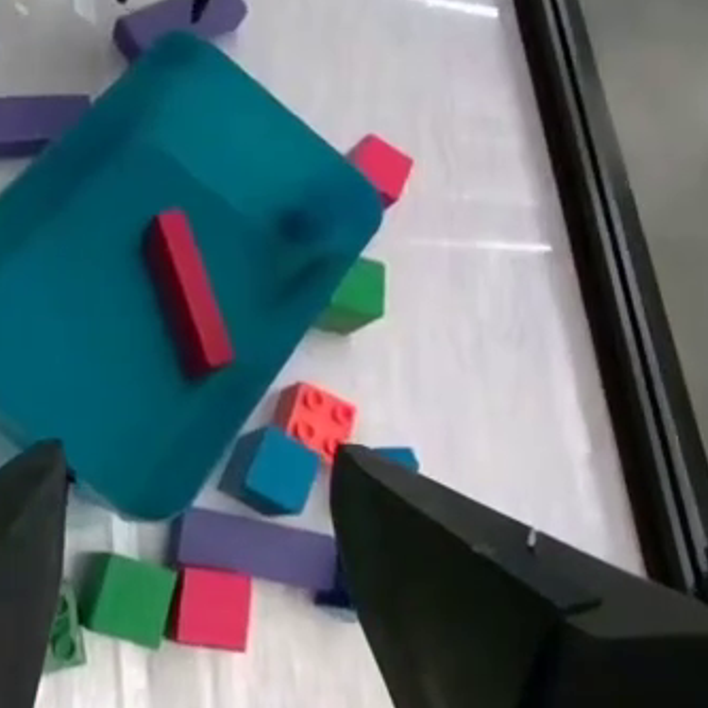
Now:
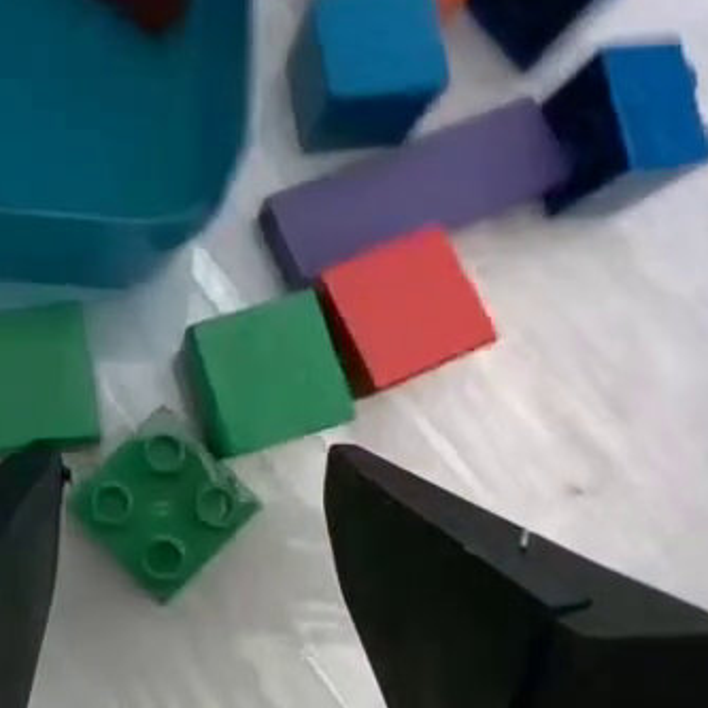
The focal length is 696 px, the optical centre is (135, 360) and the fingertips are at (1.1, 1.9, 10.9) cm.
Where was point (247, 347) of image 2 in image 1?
[131, 583]
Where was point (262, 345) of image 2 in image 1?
[138, 586]
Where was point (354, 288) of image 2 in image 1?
[196, 585]
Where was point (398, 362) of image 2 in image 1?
[193, 634]
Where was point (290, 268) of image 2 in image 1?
[173, 551]
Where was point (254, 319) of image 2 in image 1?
[141, 572]
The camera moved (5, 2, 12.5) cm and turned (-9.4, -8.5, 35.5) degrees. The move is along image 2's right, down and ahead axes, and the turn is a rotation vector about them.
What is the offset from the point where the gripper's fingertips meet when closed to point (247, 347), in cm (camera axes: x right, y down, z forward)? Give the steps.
Match in image 1: (131, 583)
Lens distortion: small
With the camera's turn undone = (131, 583) rotated by (9.4, 8.5, -35.5) degrees = (322, 404)
Shift in x = 322 − 247 = 75 px
Pixels from centre = 322 − 135 = 187 px
Depth = (focal length × move right − pixels from centre × move ahead) ÷ shift = (696 × 5 − 187 × 12.5) ÷ 75 = (3480 − 2337.5) ÷ 75 = 1142.5 ÷ 75 = 15.2 cm
Right of the camera = (x − centre x) × depth ÷ focal length = (247 − 135) × 15.2 ÷ 696 = 2.4 cm
Down from the camera = (y − centre y) × depth ÷ focal length = (347 − 360) × 15.2 ÷ 696 = -0.3 cm
Offset = (right, down, depth) − fingertips = (2.4, -0.3, 15.2) − (1.1, 1.9, 10.9) = (1.3, -2.2, 4.3) cm
Between the fingers? no
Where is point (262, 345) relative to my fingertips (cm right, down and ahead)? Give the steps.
Match in image 1: (138, 586)
Lens distortion: small
With the camera's turn undone = (138, 586) rotated by (9.4, 8.5, -35.5) degrees = (330, 402)
Shift in x = 330 − 262 = 68 px
Pixels from centre = 330 − 135 = 195 px
Depth = (focal length × move right − pixels from centre × move ahead) ÷ shift = (696 × 5 − 195 × 12.5) ÷ 68 = (3480 − 2437.5) ÷ 68 = 1042.5 ÷ 68 = 15.3 cm
Right of the camera = (x − centre x) × depth ÷ focal length = (262 − 135) × 15.3 ÷ 696 = 2.8 cm
Down from the camera = (y − centre y) × depth ÷ focal length = (345 − 360) × 15.3 ÷ 696 = -0.3 cm
Offset = (right, down, depth) − fingertips = (2.8, -0.3, 15.3) − (1.1, 1.9, 10.9) = (1.7, -2.2, 4.4) cm
Between the fingers? no
